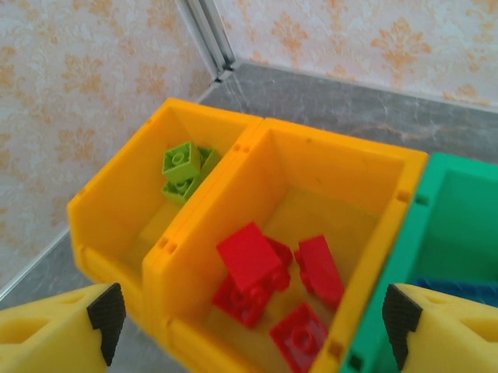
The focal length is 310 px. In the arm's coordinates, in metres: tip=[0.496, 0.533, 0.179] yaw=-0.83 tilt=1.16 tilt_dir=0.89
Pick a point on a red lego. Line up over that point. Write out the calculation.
Red lego: at (299, 336)
Going straight down, the gripper lands at: (317, 362)
Error right in the picture ≈ -0.009 m
Error up in the picture ≈ 0.015 m
Picture right, in the arm's axes = (cos(yaw), sin(yaw)) = (cos(-0.83), sin(-0.83)) = (0.675, -0.738)
Picture up, in the arm's axes = (-sin(yaw), cos(yaw)) = (0.738, 0.675)
Move = error right × picture right + error up × picture up = -0.009 × (0.675, -0.738) + 0.015 × (0.738, 0.675) = (0.005, 0.017) m
New position = tip + move = (0.496, 0.533) + (0.005, 0.017) = (0.501, 0.550) m
Distance to move = √(0.005² + 0.017²) = 0.018 m
Lined up to begin with (within 0.02 m)? 0.018 < 0.02, so yes
